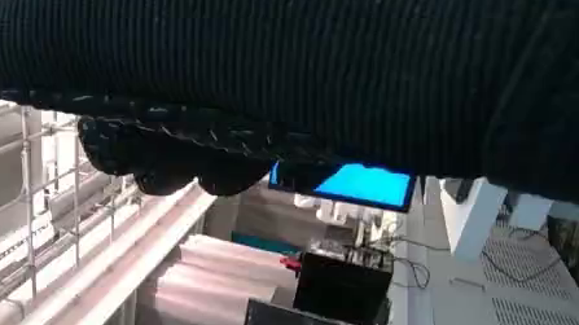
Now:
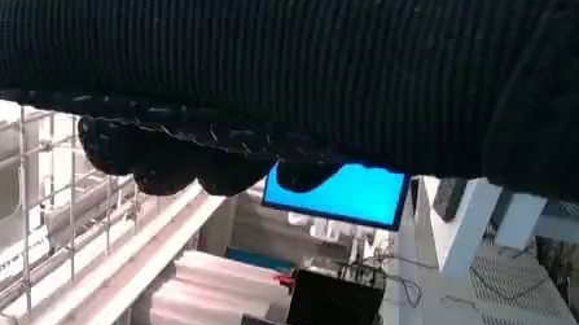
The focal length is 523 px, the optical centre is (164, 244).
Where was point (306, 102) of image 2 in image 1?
on the gripper
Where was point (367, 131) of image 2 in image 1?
on the gripper
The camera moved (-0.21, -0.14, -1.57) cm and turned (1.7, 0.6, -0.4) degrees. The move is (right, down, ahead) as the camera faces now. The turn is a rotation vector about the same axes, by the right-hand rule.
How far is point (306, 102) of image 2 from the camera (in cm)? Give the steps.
Match in image 1: it moves with the camera, so can't triangulate
Estimated depth ~ 6.2 cm
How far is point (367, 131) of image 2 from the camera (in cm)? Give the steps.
Match in image 1: it moves with the camera, so can't triangulate
Estimated depth ~ 6.1 cm
